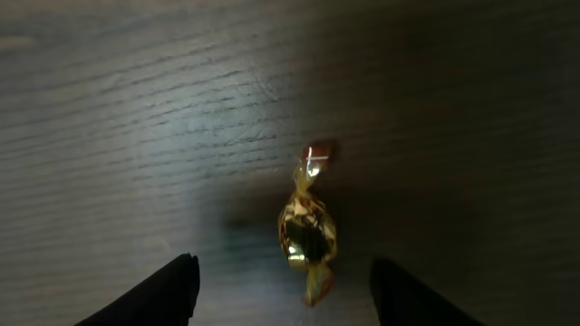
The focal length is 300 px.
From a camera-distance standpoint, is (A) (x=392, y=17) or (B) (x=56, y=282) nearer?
(A) (x=392, y=17)

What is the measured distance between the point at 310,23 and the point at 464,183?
0.08 metres

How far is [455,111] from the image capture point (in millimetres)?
102

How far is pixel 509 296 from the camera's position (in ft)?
0.38

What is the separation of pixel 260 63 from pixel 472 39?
0.231 ft

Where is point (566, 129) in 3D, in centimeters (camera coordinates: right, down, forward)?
(9.7, -1.3, 10.2)

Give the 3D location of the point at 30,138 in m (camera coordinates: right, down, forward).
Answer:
(-0.094, -0.010, 0.108)

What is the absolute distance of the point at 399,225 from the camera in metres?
0.11

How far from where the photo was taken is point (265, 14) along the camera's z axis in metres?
0.10

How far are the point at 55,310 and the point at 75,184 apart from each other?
0.06m

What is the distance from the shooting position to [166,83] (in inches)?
4.03

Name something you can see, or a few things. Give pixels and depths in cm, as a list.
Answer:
- gold-wrapped candy [308,225]: 10.1 cm

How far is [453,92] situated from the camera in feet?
0.33

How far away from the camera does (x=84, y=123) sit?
0.11 m

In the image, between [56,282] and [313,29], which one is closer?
[313,29]

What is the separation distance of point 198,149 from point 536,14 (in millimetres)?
121

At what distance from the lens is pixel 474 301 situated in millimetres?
118
